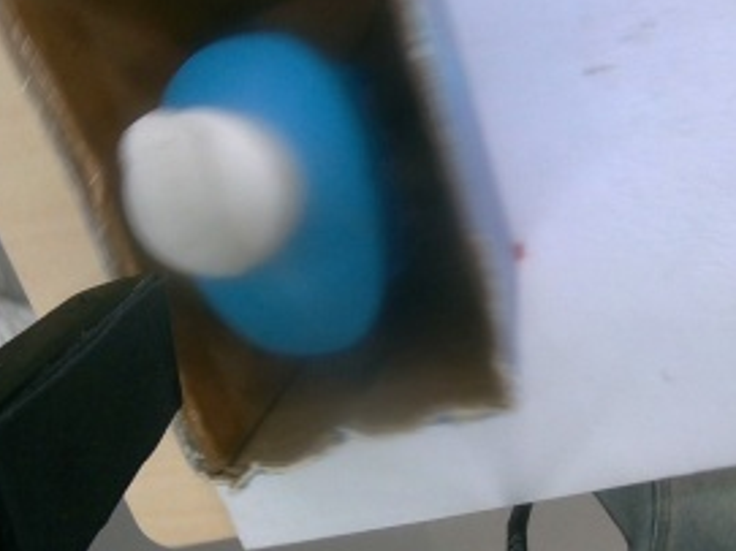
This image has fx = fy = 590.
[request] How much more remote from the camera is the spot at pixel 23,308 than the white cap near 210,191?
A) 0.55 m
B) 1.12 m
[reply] B
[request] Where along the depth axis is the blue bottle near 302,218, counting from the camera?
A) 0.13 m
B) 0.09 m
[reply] A
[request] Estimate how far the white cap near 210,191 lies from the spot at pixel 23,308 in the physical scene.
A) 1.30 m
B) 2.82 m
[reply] A
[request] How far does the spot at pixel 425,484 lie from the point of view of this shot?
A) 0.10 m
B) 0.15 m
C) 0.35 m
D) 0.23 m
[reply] C
